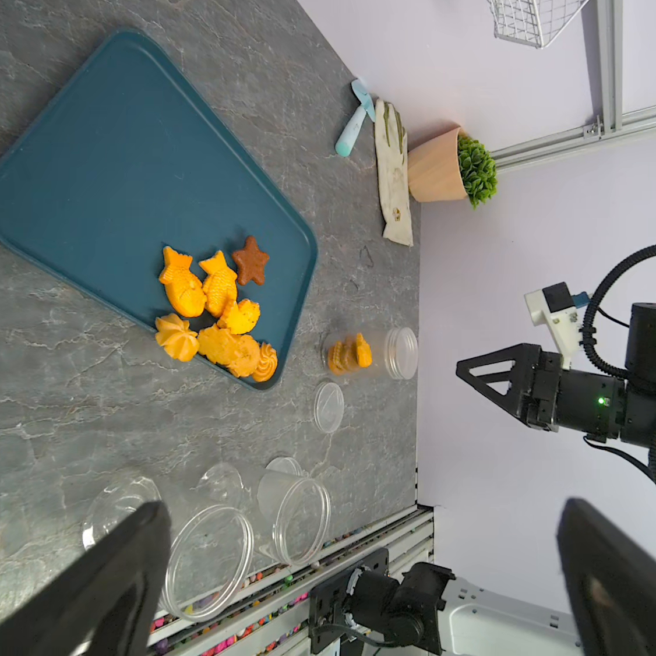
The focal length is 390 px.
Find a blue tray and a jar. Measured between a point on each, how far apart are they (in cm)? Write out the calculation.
Blue tray: at (126, 176), depth: about 33.4 cm
Jar: at (347, 346), depth: about 54.1 cm
Difference across the image: about 24.3 cm
Depth difference = 54.1 - 33.4 = 20.7 cm
Distance = sqrt(difference across the image^2 + depth difference^2) = sqrt(24.3^2 + 20.7^2) = 31.9 cm
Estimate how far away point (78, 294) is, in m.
0.299
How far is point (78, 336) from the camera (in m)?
0.297
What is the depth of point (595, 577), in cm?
8.0
